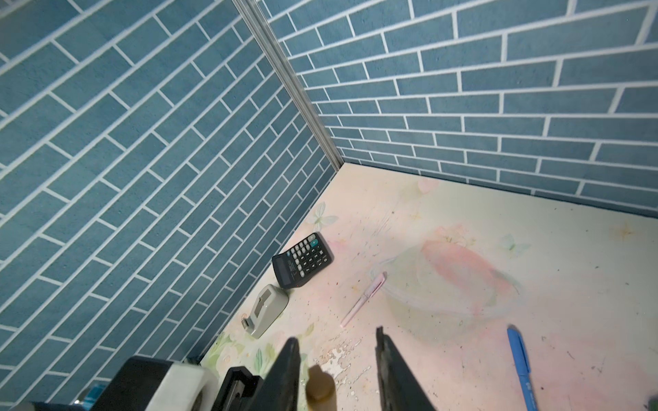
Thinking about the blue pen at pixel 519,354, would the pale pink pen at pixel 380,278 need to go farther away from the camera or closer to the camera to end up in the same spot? closer
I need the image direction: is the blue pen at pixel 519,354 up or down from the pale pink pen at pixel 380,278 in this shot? down
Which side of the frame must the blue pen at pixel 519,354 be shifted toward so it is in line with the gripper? left
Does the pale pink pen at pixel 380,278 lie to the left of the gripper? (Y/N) N
